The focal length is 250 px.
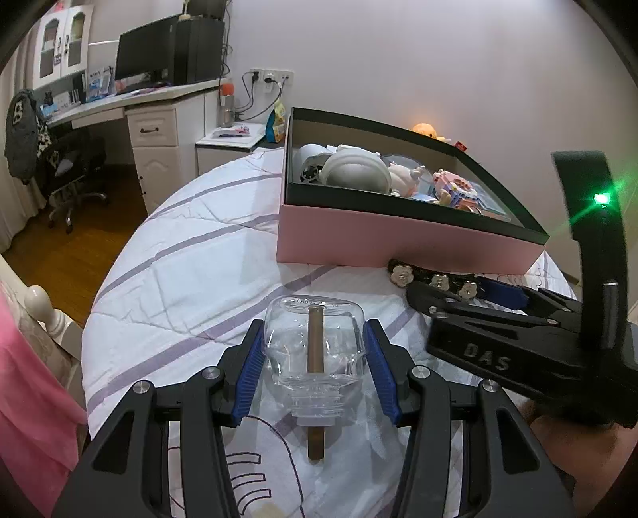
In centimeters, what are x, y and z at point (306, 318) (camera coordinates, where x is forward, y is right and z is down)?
(12.2, -0.3, 2.8)

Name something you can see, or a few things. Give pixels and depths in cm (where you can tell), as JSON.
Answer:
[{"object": "box", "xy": [399, 239], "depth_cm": 15.9}, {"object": "clear glass bottle", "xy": [315, 355]}, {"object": "clip", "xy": [437, 281]}]

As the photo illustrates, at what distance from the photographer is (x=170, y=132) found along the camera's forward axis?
818 mm

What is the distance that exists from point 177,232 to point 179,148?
39.55 inches

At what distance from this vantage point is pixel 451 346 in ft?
0.30

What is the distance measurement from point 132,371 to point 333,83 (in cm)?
141.7

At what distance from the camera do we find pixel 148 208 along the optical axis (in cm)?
112.4

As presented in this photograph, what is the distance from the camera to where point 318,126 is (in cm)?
30.6

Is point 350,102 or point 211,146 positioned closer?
point 211,146

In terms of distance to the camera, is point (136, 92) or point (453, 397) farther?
point (136, 92)

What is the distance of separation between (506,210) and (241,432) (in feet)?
1.15

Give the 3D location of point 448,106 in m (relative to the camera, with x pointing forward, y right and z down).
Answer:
(1.019, 0.760, -0.876)

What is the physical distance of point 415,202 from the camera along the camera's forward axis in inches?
5.54

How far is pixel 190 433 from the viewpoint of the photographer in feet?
0.15

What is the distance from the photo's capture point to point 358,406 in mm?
104

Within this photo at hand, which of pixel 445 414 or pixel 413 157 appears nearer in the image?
pixel 445 414

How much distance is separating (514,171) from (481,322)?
1.78 meters

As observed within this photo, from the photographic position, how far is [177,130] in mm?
826
